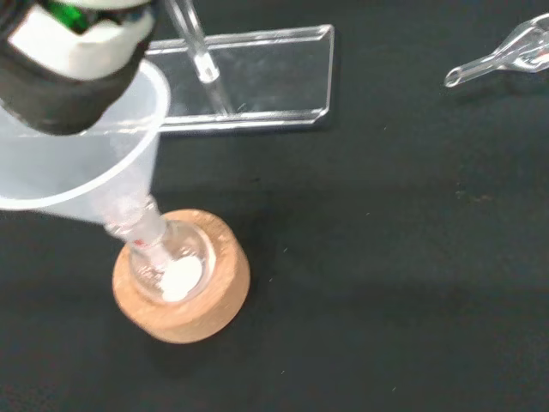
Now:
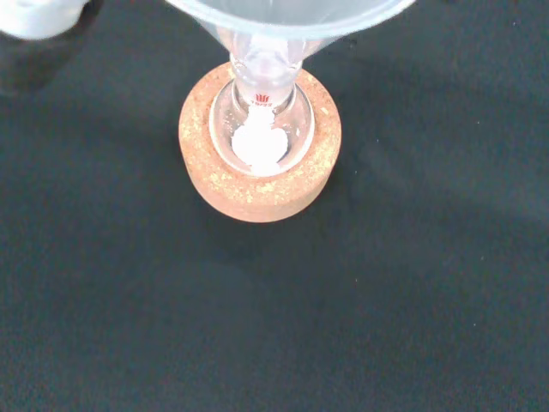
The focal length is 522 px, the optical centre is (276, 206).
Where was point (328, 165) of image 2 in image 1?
[228, 279]
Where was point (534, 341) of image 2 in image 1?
[451, 393]
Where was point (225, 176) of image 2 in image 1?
[148, 309]
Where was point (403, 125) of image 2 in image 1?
[305, 232]
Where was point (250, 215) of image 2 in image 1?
[180, 336]
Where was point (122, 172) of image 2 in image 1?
[87, 328]
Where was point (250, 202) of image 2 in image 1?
[169, 324]
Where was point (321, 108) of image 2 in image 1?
[219, 237]
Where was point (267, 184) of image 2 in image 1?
[181, 306]
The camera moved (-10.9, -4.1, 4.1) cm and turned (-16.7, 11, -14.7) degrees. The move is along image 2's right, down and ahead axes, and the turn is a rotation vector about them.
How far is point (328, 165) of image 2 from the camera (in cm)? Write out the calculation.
Match in image 1: (228, 279)
Lens distortion: small
Corrected for the turn = (228, 279) rotated by (16.7, -11, 14.7) degrees = (126, 98)
Parallax in x = 126 − 328 = -202 px
Pixels from centre = 126 − 276 = -150 px
Depth = (focal length × move right − pixels from centre × move ahead) / parallax = (522 × (-10.9) − (-150) × 4.1) / (-202) = (-5689.8 − (-615)) / (-202) = -5074.8 / (-202) = 25.1 cm
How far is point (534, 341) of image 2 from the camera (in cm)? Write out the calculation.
Match in image 1: (451, 393)
Lens distortion: small
Corrected for the turn = (451, 393) rotated by (16.7, -11, 14.7) degrees = (309, 253)
Parallax in x = 309 − 534 = -225 px
Pixels from centre = 309 − 276 = 33 px
Depth = (focal length × move right − pixels from centre × move ahead) / parallax = (522 × (-10.9) − 33 × 4.1) / (-225) = (-5689.8 − 135.3) / (-225) = -5825.1 / (-225) = 25.9 cm
